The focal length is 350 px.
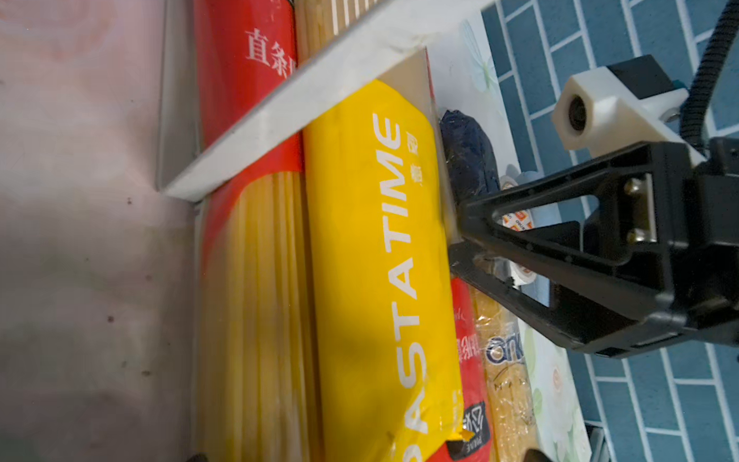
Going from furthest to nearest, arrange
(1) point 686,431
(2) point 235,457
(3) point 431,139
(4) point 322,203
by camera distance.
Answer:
1. (1) point 686,431
2. (3) point 431,139
3. (4) point 322,203
4. (2) point 235,457

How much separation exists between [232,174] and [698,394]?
1.842ft

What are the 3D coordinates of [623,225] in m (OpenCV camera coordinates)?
(0.096, -0.001, 0.135)

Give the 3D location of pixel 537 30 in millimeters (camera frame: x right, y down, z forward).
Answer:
(209, -232, 461)

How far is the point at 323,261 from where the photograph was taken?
0.12 meters

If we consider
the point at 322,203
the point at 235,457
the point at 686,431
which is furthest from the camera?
the point at 686,431

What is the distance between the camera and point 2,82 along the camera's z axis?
3.90 inches

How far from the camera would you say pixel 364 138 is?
12.6 centimetres

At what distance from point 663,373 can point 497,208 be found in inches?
17.58

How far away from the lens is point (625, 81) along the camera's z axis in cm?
18.0

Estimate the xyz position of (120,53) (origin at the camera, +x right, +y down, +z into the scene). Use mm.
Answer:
(-85, -56, 124)

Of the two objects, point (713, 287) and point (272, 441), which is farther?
point (713, 287)

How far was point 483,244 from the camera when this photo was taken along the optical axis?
15.0 cm

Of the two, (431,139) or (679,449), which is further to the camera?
(679,449)

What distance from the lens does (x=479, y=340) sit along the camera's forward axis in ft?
0.72

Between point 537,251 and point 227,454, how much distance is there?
0.13 m

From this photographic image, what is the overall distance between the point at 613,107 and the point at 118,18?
0.21 meters

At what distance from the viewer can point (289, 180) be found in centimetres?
11.8

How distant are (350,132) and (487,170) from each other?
14.8 cm

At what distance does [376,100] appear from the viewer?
13.3 cm

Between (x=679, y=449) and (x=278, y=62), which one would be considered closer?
(x=278, y=62)

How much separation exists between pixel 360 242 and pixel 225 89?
0.06m

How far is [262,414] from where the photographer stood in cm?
9.3
